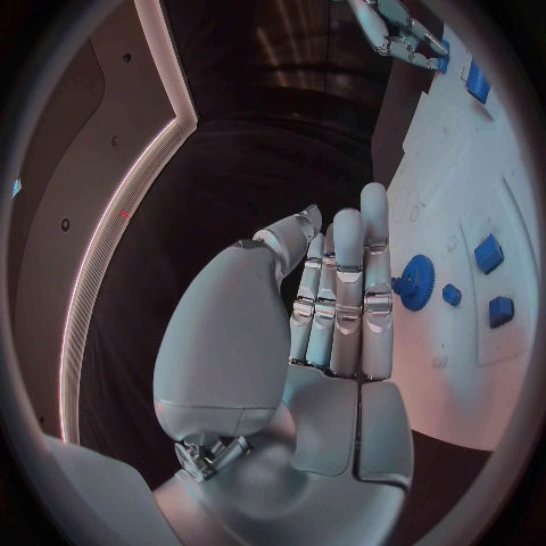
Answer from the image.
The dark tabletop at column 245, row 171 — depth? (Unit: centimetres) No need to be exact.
About 80 cm
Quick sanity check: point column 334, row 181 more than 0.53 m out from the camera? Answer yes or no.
Yes
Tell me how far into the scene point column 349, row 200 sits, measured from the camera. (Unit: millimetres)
About 692 mm
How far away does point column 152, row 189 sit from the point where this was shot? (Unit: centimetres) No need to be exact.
About 87 cm
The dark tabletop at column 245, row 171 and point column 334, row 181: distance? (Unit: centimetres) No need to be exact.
About 50 cm
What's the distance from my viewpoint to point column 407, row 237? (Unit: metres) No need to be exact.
About 0.20 m
